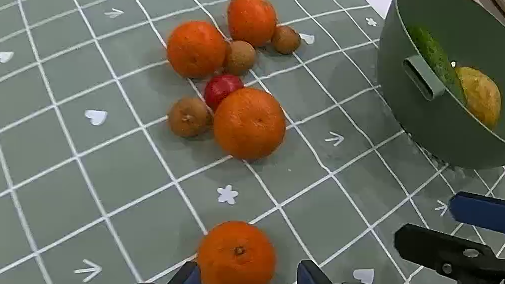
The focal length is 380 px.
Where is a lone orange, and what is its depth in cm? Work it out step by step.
Pixel: (237, 260)
Endpoints: (201, 241), (271, 280)
Size in pixels = √((271 − 201)² + (280 − 241)²) = 80 px
True size ≈ 4.3 cm
Depth = focal length × true size / size in pixels = 380 × 4.3 / 80 = 20.4 cm
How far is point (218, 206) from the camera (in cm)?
23.5
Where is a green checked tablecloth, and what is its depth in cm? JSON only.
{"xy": [46, 97], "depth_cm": 23.8}
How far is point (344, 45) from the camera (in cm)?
33.0
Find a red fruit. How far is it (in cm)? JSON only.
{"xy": [221, 89], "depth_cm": 25.0}
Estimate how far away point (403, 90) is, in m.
0.260
